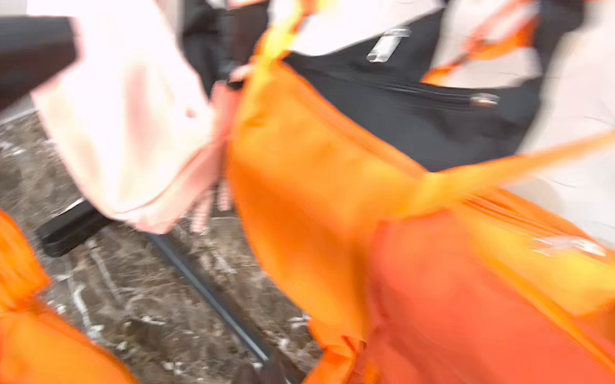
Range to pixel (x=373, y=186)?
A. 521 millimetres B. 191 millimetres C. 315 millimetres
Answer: C
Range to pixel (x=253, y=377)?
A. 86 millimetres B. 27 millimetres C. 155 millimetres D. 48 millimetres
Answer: A
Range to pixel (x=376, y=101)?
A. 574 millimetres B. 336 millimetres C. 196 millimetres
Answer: B
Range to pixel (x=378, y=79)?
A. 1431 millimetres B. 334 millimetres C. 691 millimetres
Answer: B
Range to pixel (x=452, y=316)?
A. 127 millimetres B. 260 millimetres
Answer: B
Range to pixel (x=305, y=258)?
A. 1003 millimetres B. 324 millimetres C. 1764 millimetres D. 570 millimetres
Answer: B
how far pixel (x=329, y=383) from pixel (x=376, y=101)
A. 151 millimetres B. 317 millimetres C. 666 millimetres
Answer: B
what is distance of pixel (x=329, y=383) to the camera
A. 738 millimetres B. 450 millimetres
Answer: B
